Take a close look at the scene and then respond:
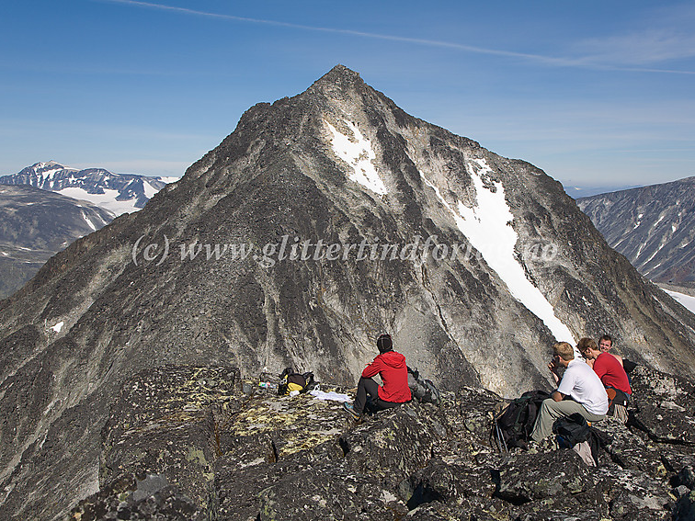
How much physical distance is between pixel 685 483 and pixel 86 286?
5537cm

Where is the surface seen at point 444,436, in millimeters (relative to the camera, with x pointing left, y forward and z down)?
(-2232, 11237, 4038)

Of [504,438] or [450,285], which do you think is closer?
[504,438]

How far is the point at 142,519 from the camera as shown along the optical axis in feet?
20.7

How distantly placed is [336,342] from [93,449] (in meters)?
23.7

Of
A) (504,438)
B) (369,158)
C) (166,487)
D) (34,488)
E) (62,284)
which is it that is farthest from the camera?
(369,158)

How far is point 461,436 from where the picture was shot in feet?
38.0

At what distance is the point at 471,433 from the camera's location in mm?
11664

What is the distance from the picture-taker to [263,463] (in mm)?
9629

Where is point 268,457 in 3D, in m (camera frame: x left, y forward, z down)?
(1.62, 10.01, 4.04)

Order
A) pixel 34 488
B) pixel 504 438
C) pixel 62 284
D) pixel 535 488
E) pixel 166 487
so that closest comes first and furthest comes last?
pixel 166 487, pixel 535 488, pixel 504 438, pixel 34 488, pixel 62 284

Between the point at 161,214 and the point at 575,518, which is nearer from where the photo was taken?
the point at 575,518

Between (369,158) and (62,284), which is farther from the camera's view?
(369,158)

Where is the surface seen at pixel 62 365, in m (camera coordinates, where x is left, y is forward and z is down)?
(25.05, 42.60, 9.19)

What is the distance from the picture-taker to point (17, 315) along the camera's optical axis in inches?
2064

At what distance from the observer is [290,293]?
1932 inches

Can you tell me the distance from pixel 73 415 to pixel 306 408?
31629 millimetres

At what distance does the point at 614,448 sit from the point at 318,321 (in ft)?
132

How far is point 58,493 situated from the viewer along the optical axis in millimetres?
27334

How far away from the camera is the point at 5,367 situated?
44331 mm

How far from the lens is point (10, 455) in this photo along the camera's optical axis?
3650cm

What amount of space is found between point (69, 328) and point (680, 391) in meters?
50.3

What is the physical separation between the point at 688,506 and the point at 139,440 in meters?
9.66
